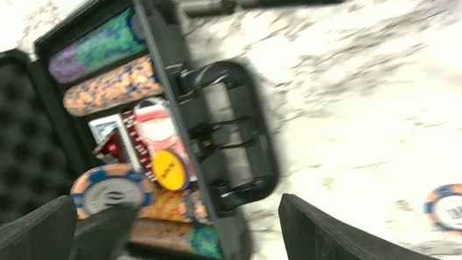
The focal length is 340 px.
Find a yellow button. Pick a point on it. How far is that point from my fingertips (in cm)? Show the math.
Where the fingertips would meet: pixel (177, 203), depth ≈ 14.9 cm
Yellow button: pixel (168, 168), depth ≈ 38.1 cm
Forward = object depth − fingertip depth = 38.1 − 14.9 = 23.2 cm
Right of the fingertips ≈ -1.9 cm
Down from the fingertips ≈ -0.8 cm
Total distance = √(forward² + right² + down²) = √(23.2² + (-1.9)² + (-0.8)²) = 23.3 cm
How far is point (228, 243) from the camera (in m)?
0.356
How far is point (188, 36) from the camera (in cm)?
33.1
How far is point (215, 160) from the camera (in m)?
0.345
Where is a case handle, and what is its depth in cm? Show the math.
Pixel: (231, 73)
Edge pixels: (205, 142), (266, 123)
Size in pixels = √((266 − 205)² + (142 − 123)²) = 64 px
Real size ≈ 5.9 cm
Distance from the camera = focal length × real size / size in pixels = 340 × 5.9 / 64 = 31.3 cm
